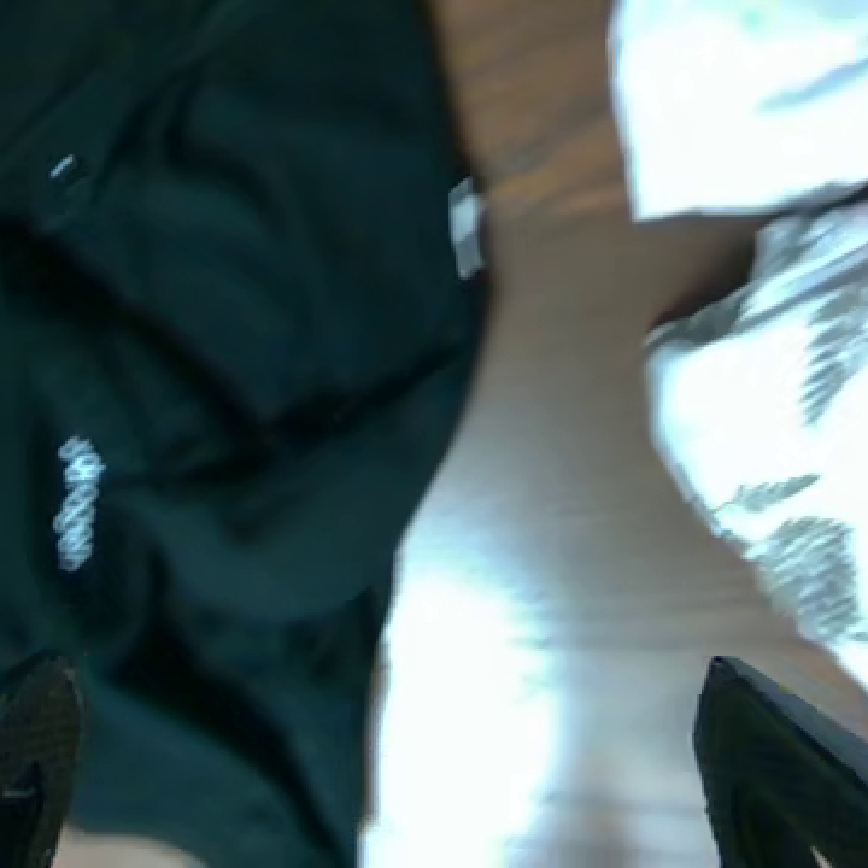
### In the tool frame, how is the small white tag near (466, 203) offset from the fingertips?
right 2.7 cm, up 2.9 cm, forward 21.4 cm

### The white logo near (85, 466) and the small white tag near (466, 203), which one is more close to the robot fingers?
the small white tag

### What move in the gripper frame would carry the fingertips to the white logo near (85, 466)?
left 13.0 cm, down 8.1 cm, forward 22.4 cm

